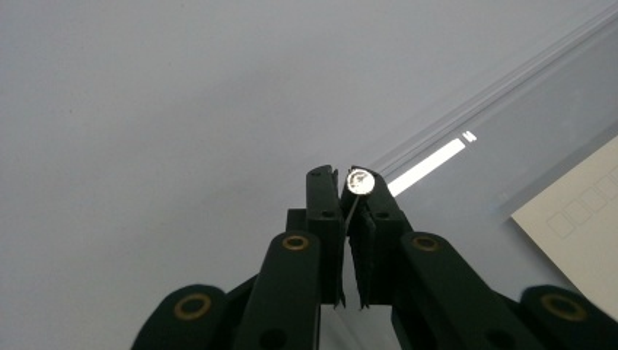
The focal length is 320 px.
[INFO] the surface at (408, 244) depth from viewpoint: 0.073 metres
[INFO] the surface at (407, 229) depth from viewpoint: 0.080 metres
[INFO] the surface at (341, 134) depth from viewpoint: 0.153 metres
